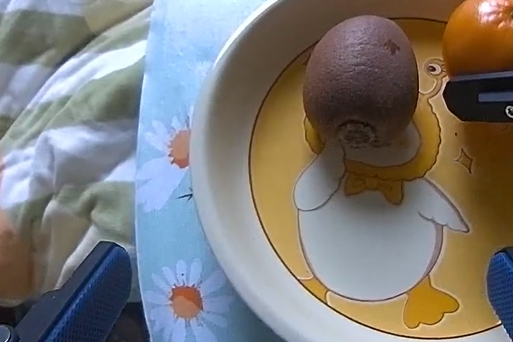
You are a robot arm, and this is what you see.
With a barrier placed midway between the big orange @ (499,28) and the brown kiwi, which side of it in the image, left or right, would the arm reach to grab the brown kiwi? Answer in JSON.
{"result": "left"}

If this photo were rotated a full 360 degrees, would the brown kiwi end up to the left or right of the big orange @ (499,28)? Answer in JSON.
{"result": "left"}

